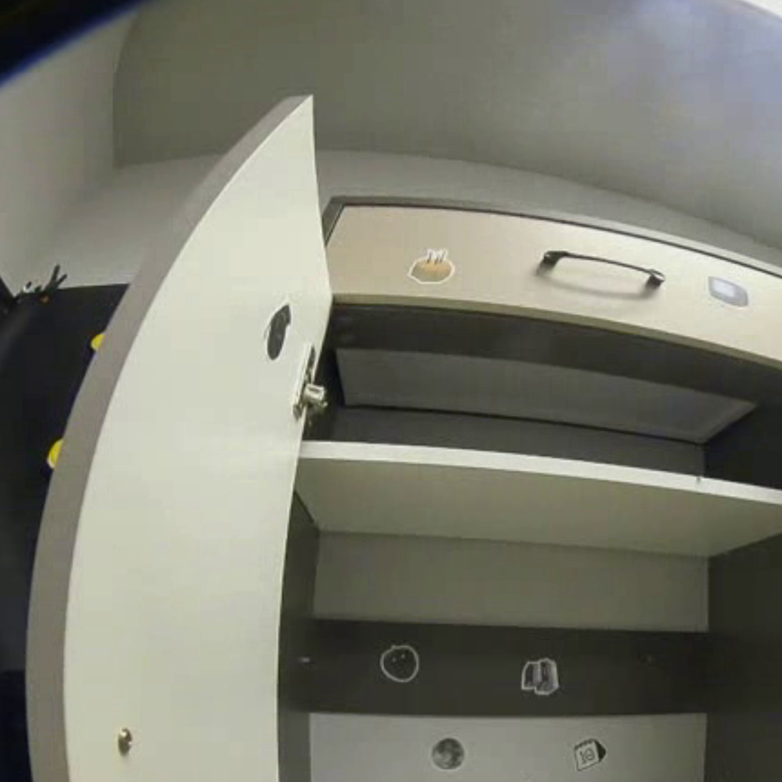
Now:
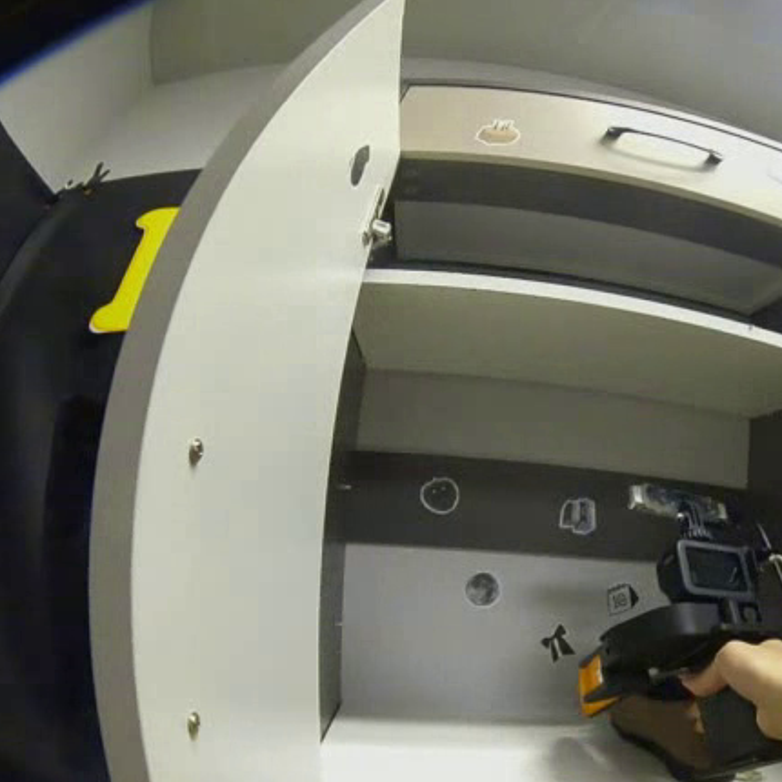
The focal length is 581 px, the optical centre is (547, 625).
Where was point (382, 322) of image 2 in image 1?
[326, 489]
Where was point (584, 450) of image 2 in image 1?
[541, 607]
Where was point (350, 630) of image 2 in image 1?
out of view
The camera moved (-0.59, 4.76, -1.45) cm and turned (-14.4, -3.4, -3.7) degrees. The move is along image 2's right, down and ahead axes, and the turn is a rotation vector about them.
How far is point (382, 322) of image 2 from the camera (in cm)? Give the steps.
Same point in image 1: (326, 489)
Lens distortion: too large to triangulate
Depth by eye ≈ 46.8 cm
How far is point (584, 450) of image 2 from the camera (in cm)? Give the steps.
Same point in image 1: (541, 607)
Lens distortion: too large to triangulate
Depth by eye ≈ 68.6 cm
